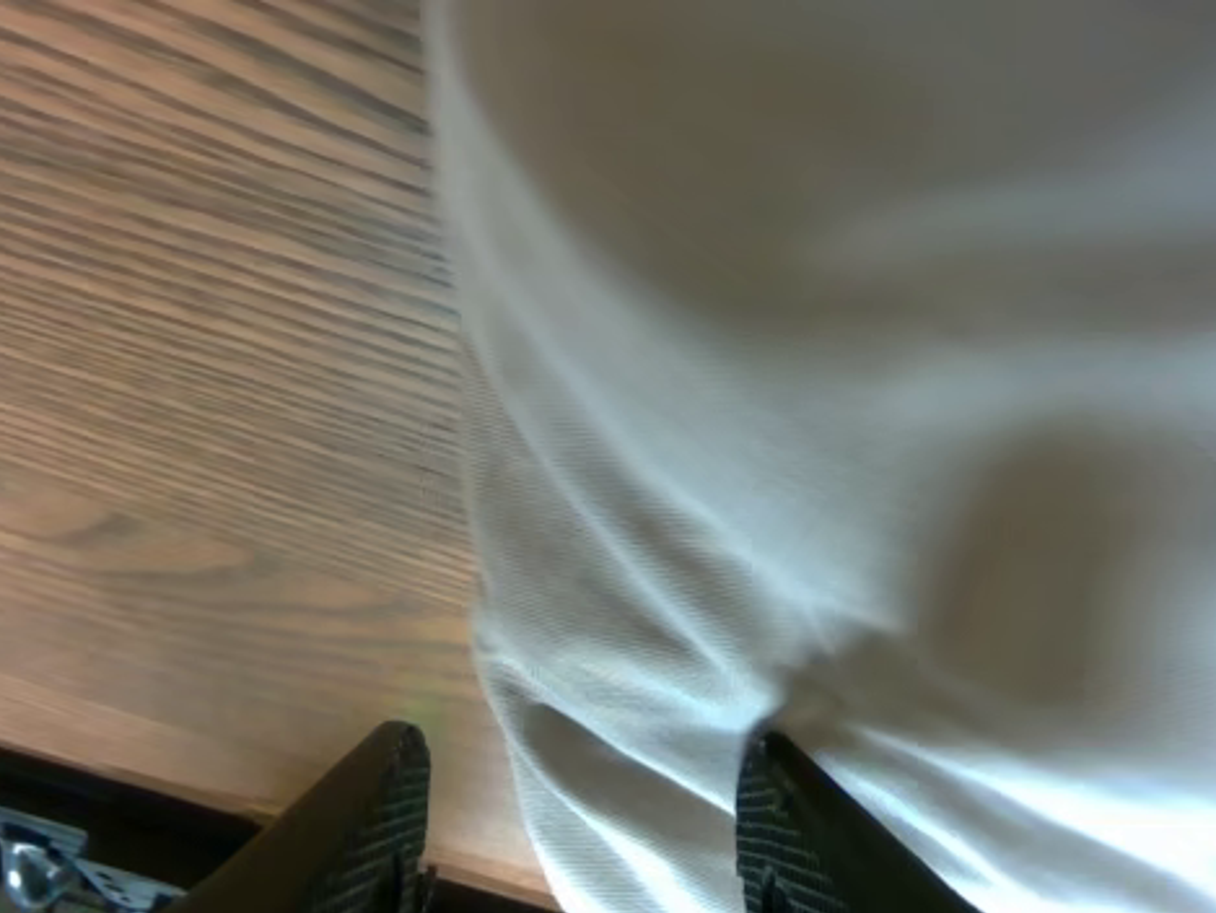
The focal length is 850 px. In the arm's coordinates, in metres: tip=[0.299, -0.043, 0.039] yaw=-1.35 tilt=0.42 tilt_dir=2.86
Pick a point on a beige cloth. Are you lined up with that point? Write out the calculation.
Beige cloth: at (934, 273)
Where the gripper would land: (642, 507)
Error right in the picture ≈ 0.029 m
Error up in the picture ≈ 0.041 m
Picture right, in the arm's axes = (cos(yaw), sin(yaw)) = (cos(-1.35), sin(-1.35)) = (0.219, -0.976)
Picture up, in the arm's axes = (-sin(yaw), cos(yaw)) = (0.976, 0.219)
Move = error right × picture right + error up × picture up = 0.029 × (0.219, -0.976) + 0.041 × (0.976, 0.219) = (0.046, -0.019) m
New position = tip + move = (0.299, -0.043) + (0.046, -0.019) = (0.345, -0.062) m
Distance to move = √(0.046² + (-0.019)²) = 0.050 m
Lined up (within 0.02 m)? 0.050 ≥ 0.02, so no
